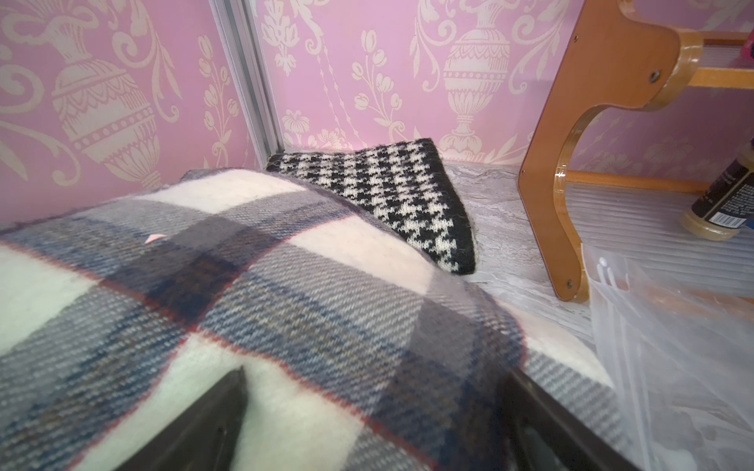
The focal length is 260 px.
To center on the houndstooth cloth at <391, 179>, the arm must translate right.
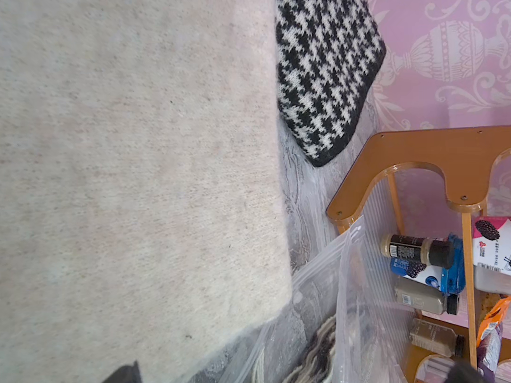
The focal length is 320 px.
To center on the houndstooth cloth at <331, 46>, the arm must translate right.
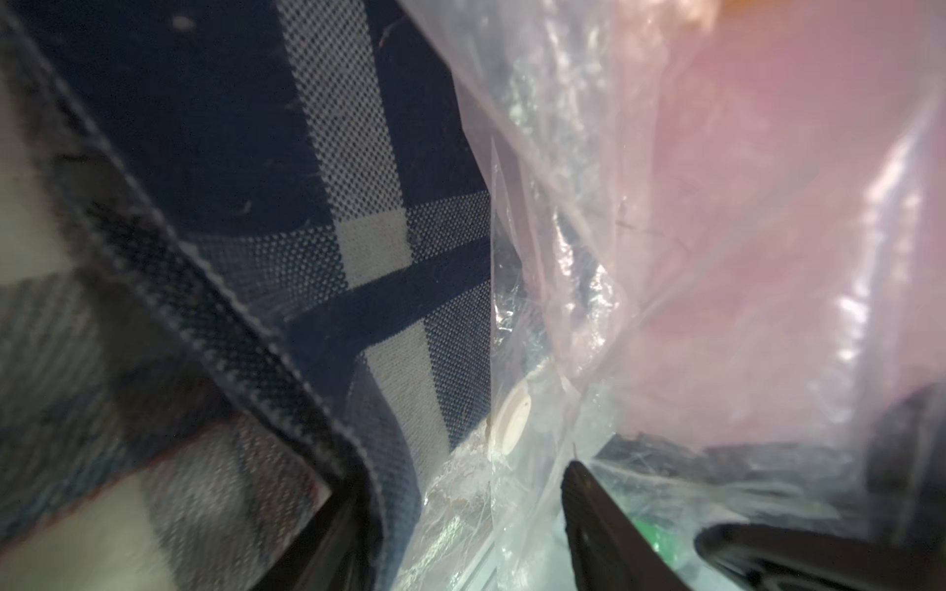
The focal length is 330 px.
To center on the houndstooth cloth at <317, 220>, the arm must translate left.
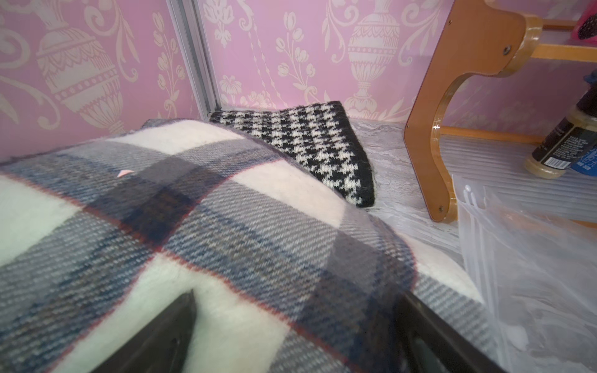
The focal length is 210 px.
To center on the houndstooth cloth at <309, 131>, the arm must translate right.
